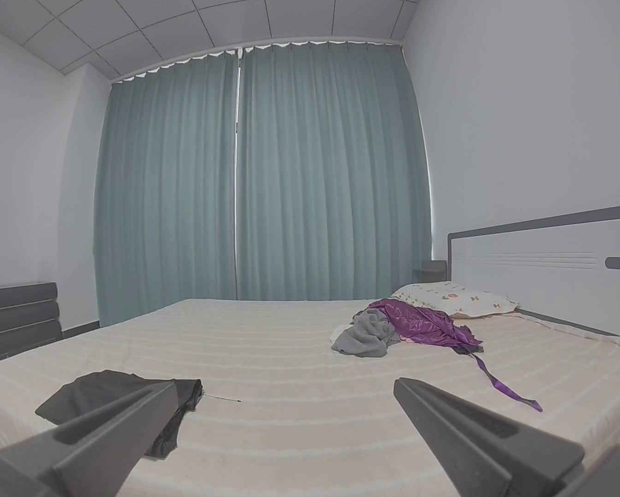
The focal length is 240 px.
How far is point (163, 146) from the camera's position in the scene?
77.82 inches

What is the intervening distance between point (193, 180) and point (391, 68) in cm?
220.9

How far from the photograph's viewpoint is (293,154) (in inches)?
78.31

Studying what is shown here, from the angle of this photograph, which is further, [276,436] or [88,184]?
[88,184]

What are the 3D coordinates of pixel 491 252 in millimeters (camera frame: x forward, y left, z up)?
(1228, -1060, -6)

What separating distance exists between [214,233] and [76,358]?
1565 mm

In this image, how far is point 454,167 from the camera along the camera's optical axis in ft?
5.29

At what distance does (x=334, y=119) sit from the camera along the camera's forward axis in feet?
6.60

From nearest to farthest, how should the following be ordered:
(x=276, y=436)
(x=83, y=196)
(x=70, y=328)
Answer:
(x=276, y=436)
(x=70, y=328)
(x=83, y=196)

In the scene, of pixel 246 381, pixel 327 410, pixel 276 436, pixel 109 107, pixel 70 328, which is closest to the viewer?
pixel 276 436

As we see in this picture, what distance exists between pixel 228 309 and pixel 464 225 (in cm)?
165.6

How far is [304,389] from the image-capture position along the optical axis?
0.48 m

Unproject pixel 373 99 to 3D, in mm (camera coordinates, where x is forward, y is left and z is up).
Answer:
(2023, -615, 1368)

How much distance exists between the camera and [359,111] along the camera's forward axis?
6.610 ft

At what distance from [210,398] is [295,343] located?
39.5 cm

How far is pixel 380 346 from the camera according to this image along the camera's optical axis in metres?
0.65

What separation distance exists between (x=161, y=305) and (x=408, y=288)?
2.08 m

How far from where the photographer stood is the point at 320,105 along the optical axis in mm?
2018

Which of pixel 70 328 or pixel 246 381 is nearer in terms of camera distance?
pixel 246 381

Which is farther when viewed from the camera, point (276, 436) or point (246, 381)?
point (246, 381)

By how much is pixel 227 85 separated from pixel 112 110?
1434 mm

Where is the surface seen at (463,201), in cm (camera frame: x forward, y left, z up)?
(152.8, -107.2, 33.6)

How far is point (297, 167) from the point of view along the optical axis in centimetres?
198.5
